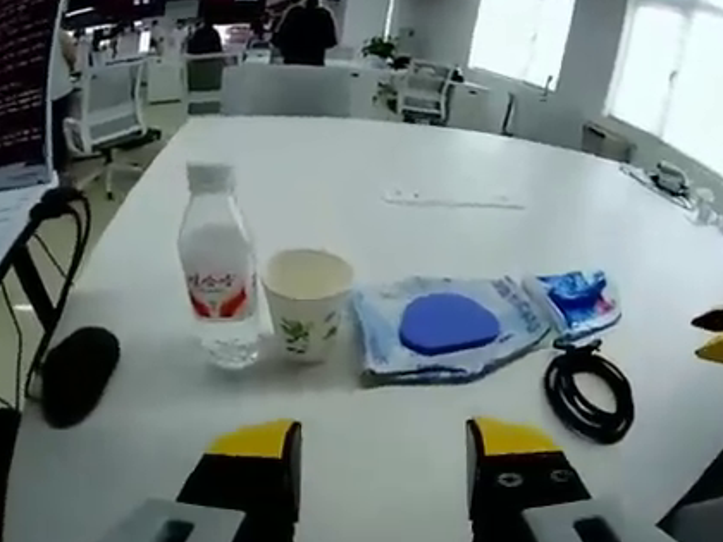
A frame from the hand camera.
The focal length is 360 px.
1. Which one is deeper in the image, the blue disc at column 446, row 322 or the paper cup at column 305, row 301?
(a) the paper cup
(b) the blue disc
b
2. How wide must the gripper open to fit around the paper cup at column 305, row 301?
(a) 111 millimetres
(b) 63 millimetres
b
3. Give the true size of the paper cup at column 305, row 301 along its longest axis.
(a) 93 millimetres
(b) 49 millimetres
a
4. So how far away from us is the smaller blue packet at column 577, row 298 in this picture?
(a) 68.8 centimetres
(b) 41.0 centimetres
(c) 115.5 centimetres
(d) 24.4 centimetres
b
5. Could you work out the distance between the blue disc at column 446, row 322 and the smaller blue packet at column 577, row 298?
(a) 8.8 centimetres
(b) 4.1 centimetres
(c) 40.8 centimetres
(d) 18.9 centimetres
d
